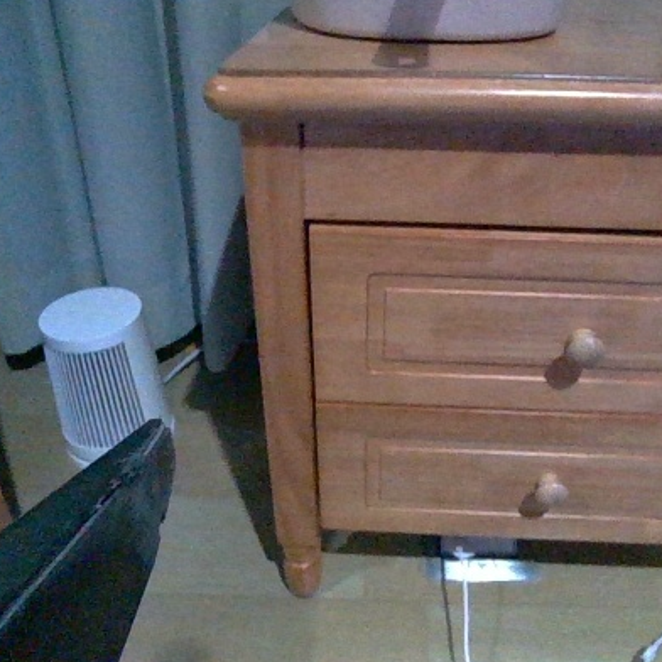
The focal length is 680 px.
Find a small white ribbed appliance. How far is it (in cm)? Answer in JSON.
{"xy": [100, 355], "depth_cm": 71.0}
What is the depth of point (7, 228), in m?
0.799
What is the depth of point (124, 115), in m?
0.743
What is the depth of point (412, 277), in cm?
43.5
